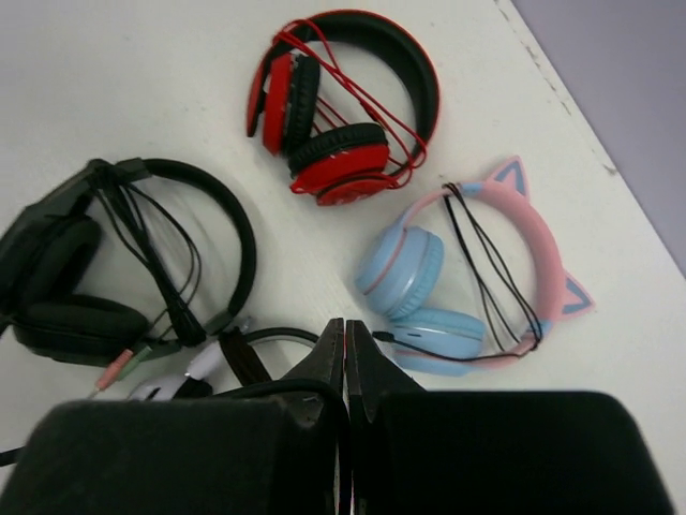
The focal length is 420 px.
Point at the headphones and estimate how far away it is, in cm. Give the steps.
Location: (337, 165)
Endpoints: (258, 66), (424, 146)
Apparent span = √((424 - 258)² + (146 - 66)²) = 184 px
Real span ≈ 15.7 cm
Distance = focal length · real span / apparent span = 420 · 15.7 / 184 = 35.8 cm
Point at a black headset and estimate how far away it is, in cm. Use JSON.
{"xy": [48, 247], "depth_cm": 30.5}
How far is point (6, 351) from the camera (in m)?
0.355
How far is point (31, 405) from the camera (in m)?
0.355
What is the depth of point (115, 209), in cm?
35.0
